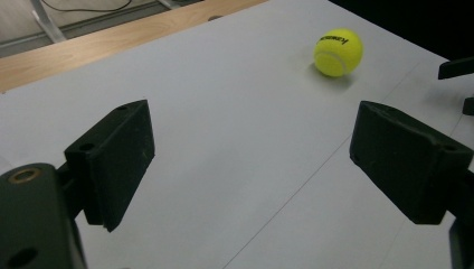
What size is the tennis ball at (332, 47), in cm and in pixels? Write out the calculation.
Real span ≈ 6.2 cm
Opposite edges: (322, 36), (353, 68)
Span in the image = √((353 − 322)² + (68 − 36)²) = 45 px
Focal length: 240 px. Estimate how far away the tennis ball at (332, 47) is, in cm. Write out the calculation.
Depth = focal length × real span ÷ span in the image = 240 × 6.2 ÷ 45 = 33.1 cm
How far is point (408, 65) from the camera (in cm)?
42.3
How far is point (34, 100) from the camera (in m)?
0.271
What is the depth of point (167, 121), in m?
0.273
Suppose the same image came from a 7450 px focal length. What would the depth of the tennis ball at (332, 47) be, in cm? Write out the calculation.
Depth = focal length × real span ÷ span in the image = 7450 × 6.2 ÷ 45 = 1026.4 cm
